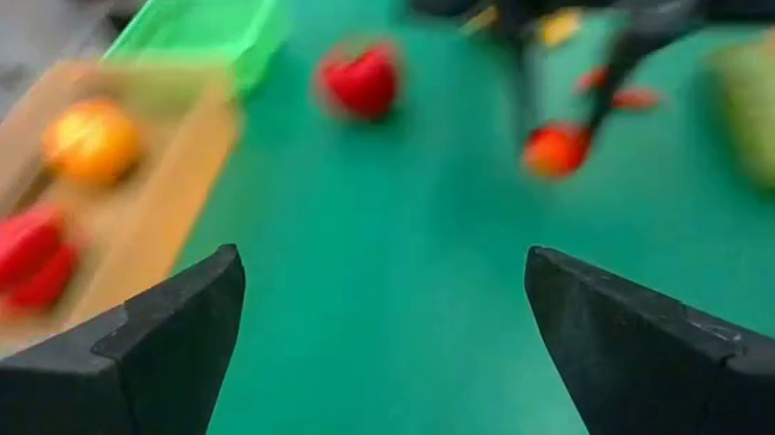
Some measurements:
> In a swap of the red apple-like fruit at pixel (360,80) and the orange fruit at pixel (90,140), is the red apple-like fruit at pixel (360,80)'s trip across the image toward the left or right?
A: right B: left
B
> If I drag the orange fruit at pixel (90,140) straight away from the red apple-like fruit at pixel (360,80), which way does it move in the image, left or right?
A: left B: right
A
